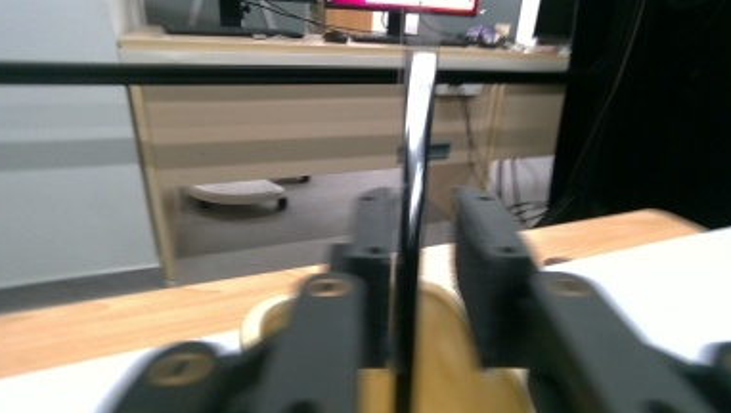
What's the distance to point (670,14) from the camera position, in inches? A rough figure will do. ~46in
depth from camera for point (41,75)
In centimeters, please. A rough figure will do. ~79cm
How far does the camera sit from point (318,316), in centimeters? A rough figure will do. ~7cm
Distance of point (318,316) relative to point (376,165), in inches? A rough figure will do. ~57in
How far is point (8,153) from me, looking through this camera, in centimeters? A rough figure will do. ~109cm
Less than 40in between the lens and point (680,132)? no
